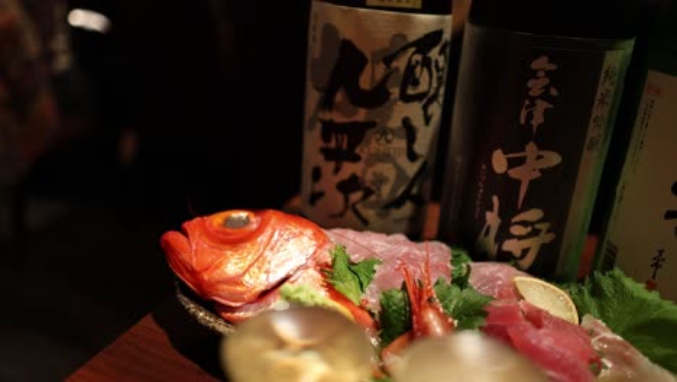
hmm, the bottle label at (533, 145) or the red fish head at (242, 252), which one is actually larger
Answer: bottle label
Would you mind estimating how wide the shrimp at (420, 314) is (inches)? Just the number.
Answer: 1.0
Check whether the width of the bottle label at (533, 145) is under 7.6in. (Y/N)
Answer: Y
In this picture, how far from the camera is the red fish head at (242, 252) (inches)? Just the number.
Answer: 20.9
